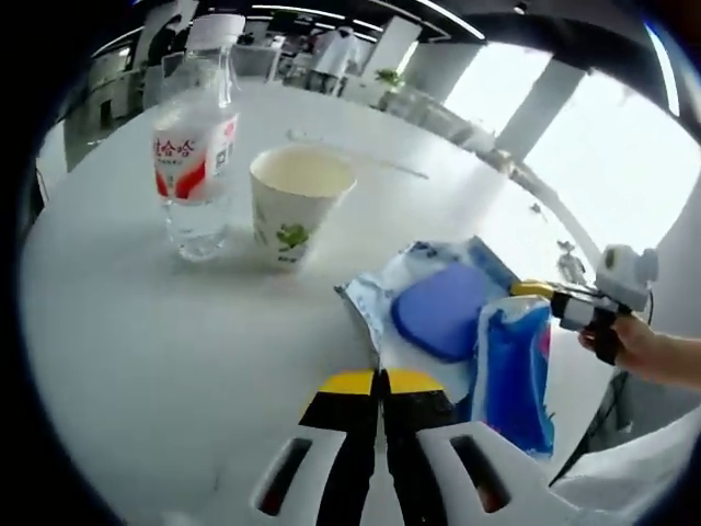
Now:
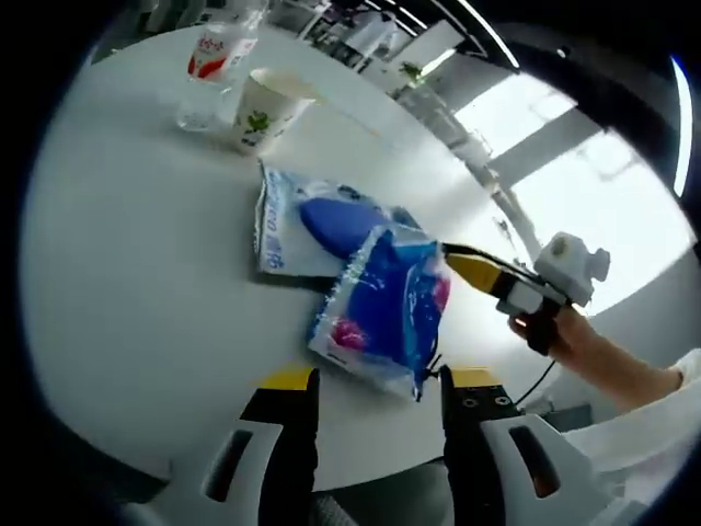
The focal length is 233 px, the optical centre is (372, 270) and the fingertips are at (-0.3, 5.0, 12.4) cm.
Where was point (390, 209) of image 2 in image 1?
[466, 249]
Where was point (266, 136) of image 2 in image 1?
[309, 246]
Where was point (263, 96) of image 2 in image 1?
[288, 204]
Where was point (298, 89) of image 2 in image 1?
[330, 178]
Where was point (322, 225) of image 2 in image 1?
[427, 332]
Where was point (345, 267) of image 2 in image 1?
[473, 375]
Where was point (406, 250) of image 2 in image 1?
[521, 322]
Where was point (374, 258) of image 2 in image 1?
[491, 343]
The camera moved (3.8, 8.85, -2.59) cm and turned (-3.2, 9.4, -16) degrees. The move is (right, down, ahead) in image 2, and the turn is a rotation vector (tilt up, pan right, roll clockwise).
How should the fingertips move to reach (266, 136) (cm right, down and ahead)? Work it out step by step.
In image 1: (309, 246)
Lens distortion: too large to triangulate
Depth: about 18.3 cm
Right of the camera: about -10.4 cm
Down from the camera: about -13.1 cm
Offset = (right, down, depth) - fingertips = (-10.4, -13.1, 18.3) - (-0.3, 5.0, 12.4) = (-10.1, -18.1, 5.9) cm
Between the fingers? no
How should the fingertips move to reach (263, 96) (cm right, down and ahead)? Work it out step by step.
In image 1: (288, 204)
Lens distortion: too large to triangulate
Depth: about 14.1 cm
Right of the camera: about -9.4 cm
Down from the camera: about -14.9 cm
Offset = (right, down, depth) - fingertips = (-9.4, -14.9, 14.1) - (-0.3, 5.0, 12.4) = (-9.1, -19.9, 1.7) cm
Between the fingers? no
